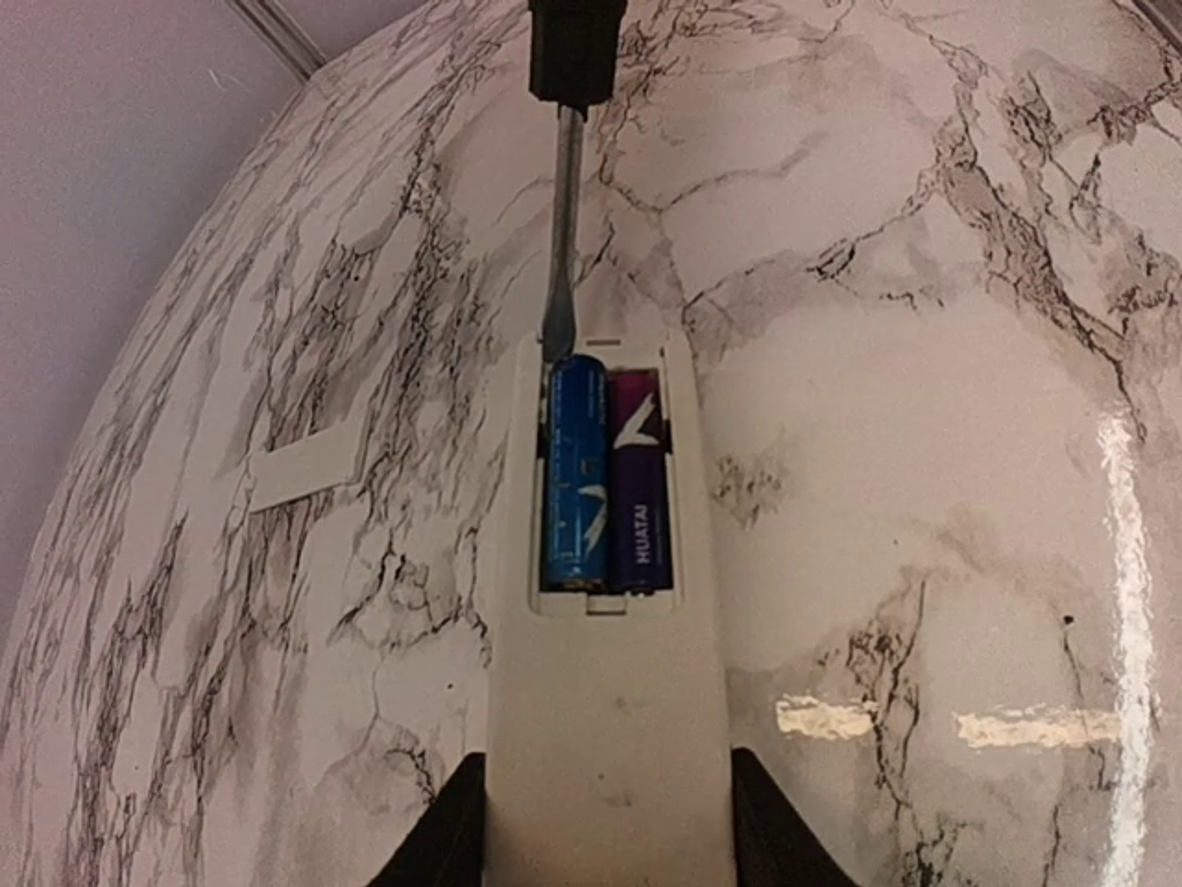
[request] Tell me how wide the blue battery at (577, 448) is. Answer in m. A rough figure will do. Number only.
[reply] 0.01
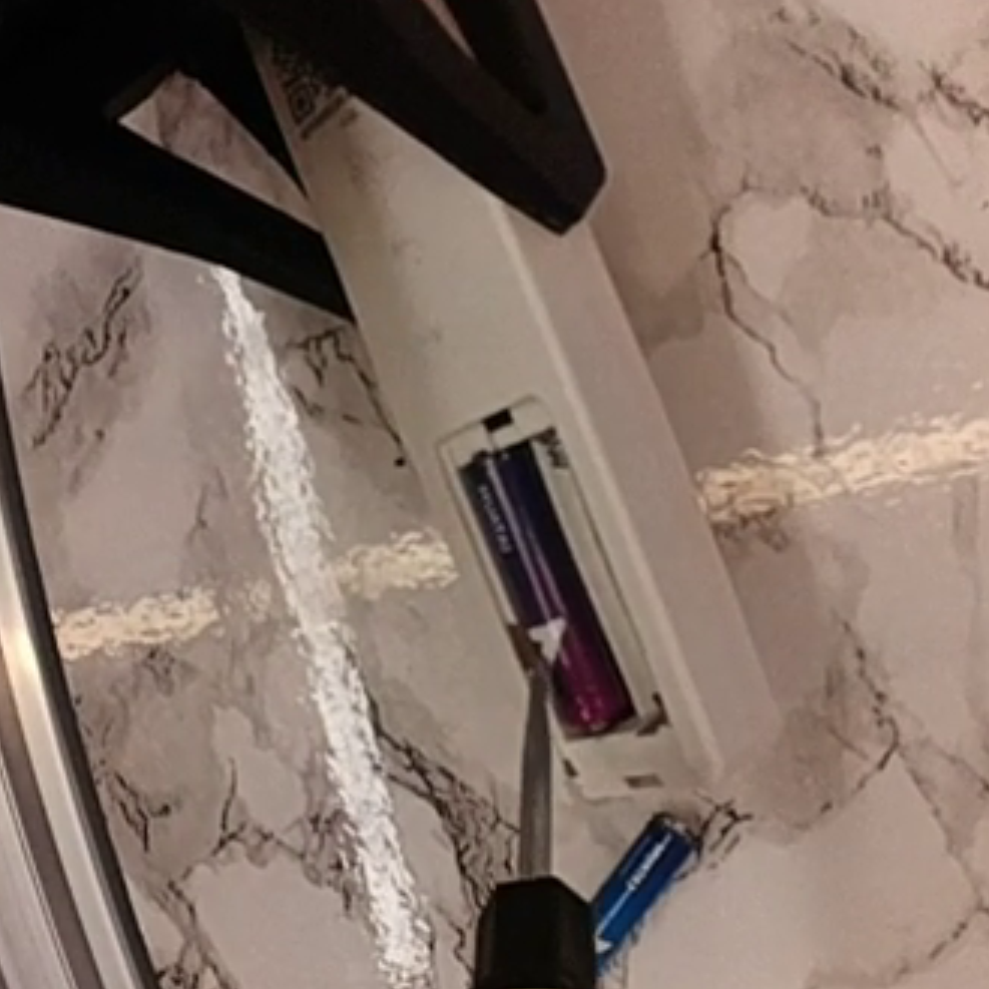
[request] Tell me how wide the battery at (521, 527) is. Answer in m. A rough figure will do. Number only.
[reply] 0.01
